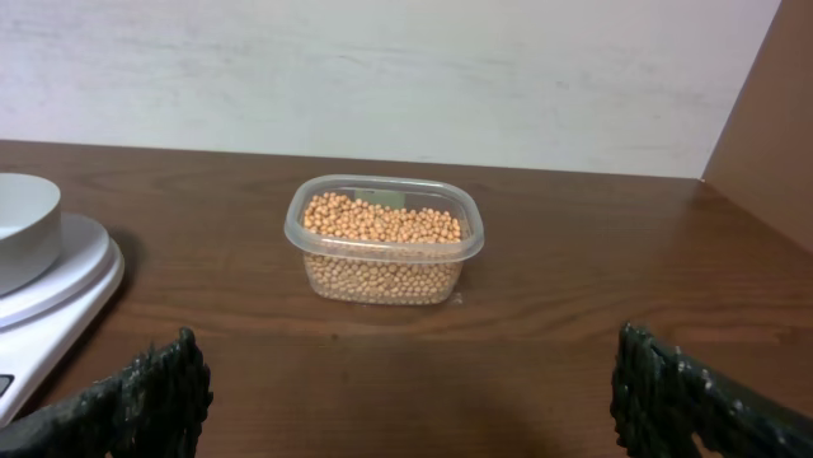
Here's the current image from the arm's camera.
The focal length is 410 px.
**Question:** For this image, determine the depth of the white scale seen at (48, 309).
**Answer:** roughly 0.276 m

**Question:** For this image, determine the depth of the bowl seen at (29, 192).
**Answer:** roughly 0.291 m

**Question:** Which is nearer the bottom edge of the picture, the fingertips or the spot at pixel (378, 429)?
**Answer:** the spot at pixel (378, 429)

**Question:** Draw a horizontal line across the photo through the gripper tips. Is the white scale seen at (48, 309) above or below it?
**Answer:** above

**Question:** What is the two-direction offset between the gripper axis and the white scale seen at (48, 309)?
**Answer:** left 0.240 m; down 0.095 m

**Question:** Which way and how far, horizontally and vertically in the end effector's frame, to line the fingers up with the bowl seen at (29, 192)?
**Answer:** left 0.268 m; down 0.028 m

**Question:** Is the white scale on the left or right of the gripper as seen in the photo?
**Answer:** left

